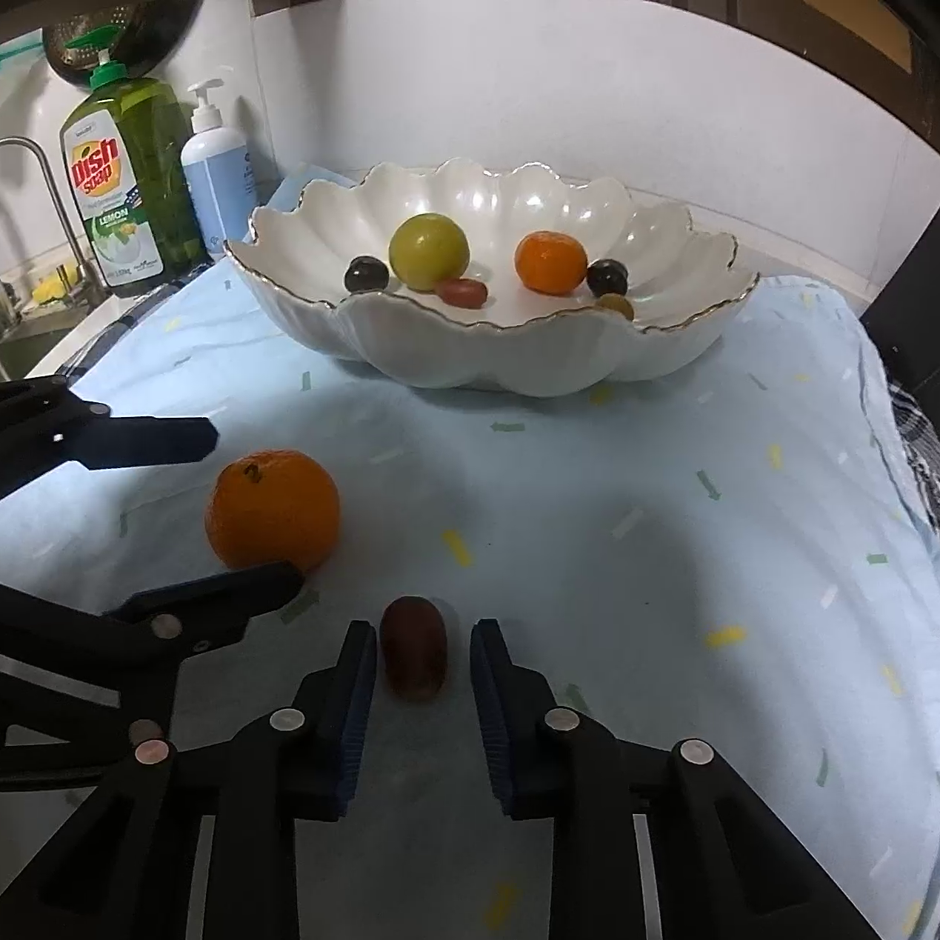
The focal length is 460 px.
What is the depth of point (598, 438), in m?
0.18
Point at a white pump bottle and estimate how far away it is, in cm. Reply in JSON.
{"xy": [215, 177], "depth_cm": 28.1}
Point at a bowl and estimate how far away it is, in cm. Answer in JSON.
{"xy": [490, 326], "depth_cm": 13.4}
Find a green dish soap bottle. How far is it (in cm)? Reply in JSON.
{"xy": [131, 185], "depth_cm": 25.4}
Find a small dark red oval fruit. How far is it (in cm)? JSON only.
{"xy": [412, 658], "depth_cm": 12.1}
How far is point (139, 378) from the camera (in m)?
0.23
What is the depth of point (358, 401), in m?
0.20
